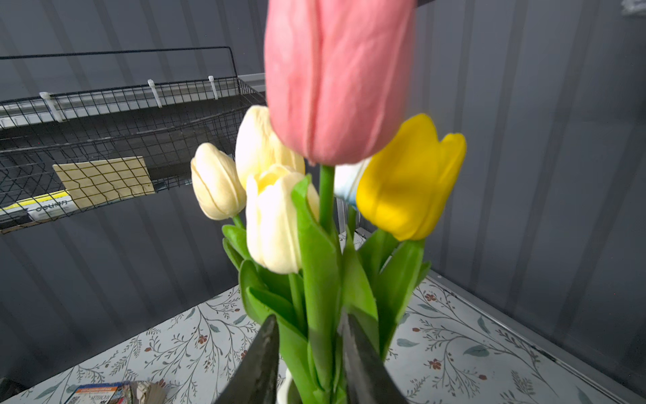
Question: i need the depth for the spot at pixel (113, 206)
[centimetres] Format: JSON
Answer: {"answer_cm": 39.0}

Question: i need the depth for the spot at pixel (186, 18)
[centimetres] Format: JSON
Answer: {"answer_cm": 37.4}

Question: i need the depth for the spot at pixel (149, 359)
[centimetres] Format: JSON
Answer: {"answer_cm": 36.6}

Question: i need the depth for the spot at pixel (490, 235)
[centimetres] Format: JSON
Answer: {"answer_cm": 35.2}

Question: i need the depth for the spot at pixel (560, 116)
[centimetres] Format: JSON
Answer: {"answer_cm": 24.9}

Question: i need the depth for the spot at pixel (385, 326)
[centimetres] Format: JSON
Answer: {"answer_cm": 10.9}

